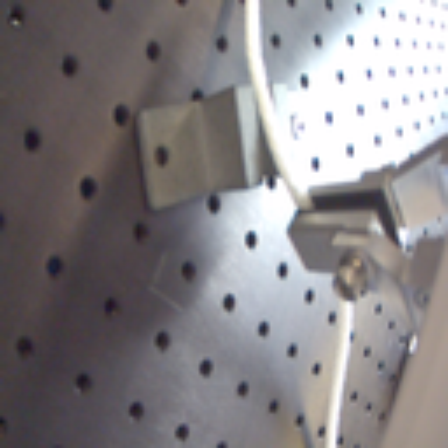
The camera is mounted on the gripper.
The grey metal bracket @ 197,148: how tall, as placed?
The grey metal bracket @ 197,148 stands 1.1 in high.
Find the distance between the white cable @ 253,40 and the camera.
The white cable @ 253,40 has a depth from the camera of 5.5 in.
